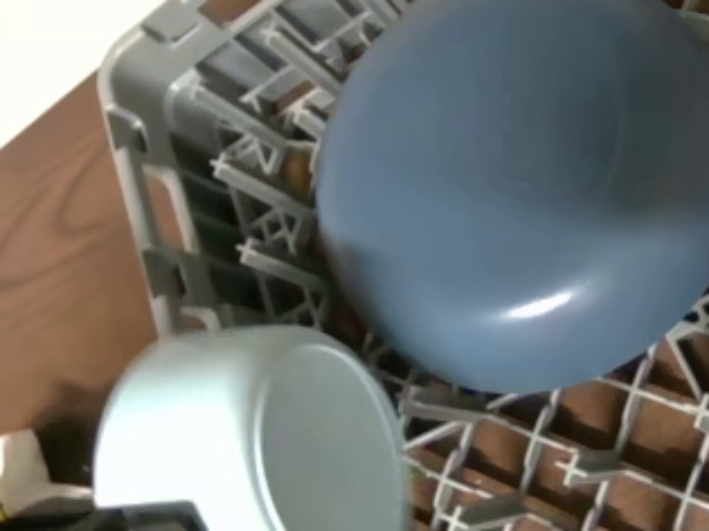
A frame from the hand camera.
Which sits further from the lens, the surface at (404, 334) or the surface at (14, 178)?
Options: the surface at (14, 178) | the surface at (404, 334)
the surface at (14, 178)

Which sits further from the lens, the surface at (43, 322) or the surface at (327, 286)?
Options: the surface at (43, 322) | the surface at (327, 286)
the surface at (43, 322)

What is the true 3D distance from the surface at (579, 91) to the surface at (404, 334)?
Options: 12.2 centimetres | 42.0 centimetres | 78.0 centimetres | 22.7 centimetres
12.2 centimetres

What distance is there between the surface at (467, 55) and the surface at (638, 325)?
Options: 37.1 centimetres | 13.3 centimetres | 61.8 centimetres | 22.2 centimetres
13.3 centimetres

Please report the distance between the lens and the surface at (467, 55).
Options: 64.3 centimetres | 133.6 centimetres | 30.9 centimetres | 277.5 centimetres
30.9 centimetres

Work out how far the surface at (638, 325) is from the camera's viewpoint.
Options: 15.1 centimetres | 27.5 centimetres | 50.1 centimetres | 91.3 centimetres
27.5 centimetres

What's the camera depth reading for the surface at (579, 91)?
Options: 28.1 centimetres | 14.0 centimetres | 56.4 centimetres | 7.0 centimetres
28.1 centimetres

